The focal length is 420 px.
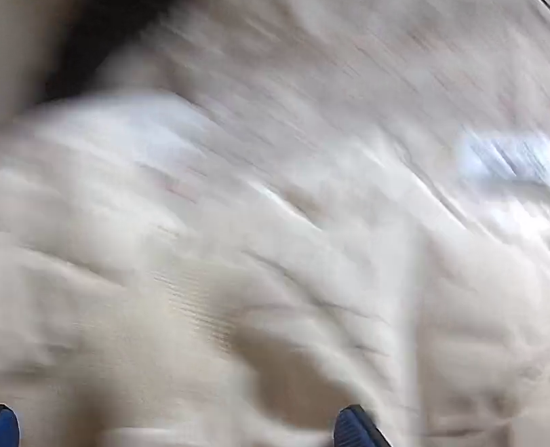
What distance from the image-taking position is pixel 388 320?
175 millimetres

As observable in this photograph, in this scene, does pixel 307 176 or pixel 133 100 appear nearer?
pixel 307 176

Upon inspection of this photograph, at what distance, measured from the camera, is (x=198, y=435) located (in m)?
0.144

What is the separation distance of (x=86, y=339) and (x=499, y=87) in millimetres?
323

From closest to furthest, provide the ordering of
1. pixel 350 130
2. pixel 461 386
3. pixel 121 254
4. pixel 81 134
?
pixel 461 386
pixel 121 254
pixel 81 134
pixel 350 130

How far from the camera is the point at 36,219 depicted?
0.203 meters

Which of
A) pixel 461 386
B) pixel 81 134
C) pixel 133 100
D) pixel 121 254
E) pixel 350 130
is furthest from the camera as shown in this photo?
pixel 133 100

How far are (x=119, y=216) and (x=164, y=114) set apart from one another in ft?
0.763

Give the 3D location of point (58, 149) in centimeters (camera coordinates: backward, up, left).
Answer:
(-23.1, 5.0, 12.9)

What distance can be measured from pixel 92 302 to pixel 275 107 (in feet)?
0.881

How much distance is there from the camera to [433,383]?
0.486 ft

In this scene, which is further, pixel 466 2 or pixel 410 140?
pixel 466 2

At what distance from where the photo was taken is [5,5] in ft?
1.769

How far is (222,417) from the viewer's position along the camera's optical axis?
5.87 inches

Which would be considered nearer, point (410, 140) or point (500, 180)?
point (500, 180)

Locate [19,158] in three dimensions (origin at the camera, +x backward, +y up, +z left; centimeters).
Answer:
(-23.2, 4.8, 16.0)

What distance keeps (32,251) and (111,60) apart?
395 mm

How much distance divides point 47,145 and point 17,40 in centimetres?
50.8

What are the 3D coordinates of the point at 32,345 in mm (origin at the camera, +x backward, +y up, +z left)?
(-166, -56, 113)

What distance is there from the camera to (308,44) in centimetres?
43.3

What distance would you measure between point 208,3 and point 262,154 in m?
0.298

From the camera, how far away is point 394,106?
0.314 metres

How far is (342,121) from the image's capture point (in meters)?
0.326
